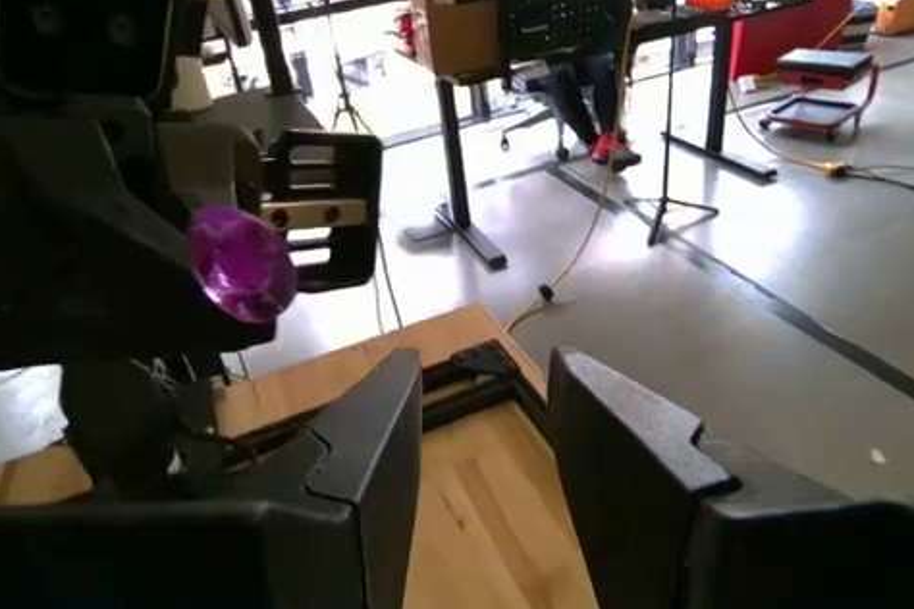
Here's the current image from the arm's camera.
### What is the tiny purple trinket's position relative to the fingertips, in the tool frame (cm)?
4.4 centimetres to the left, 2.0 centimetres up and 0.6 centimetres forward

